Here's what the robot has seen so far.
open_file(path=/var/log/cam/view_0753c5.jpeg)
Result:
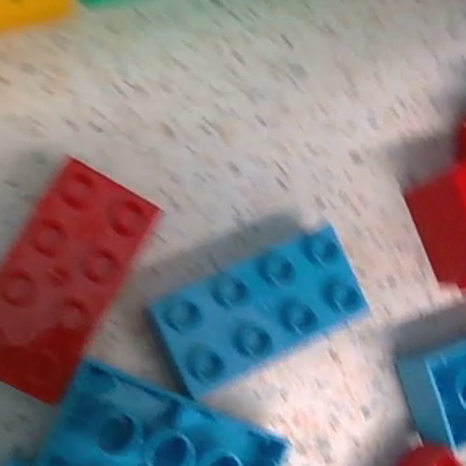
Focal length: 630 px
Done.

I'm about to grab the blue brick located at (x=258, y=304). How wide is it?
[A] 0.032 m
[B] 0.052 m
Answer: A
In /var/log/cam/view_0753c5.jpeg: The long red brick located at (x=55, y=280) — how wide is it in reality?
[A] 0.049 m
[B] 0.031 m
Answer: B
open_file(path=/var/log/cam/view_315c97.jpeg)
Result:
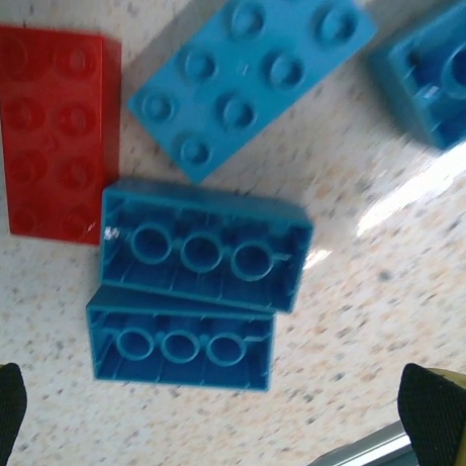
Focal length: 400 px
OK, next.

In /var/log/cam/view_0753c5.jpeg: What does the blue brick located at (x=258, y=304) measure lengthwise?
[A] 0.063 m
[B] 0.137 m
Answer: A
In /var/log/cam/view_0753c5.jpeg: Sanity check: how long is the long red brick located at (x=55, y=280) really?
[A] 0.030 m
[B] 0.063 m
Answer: B
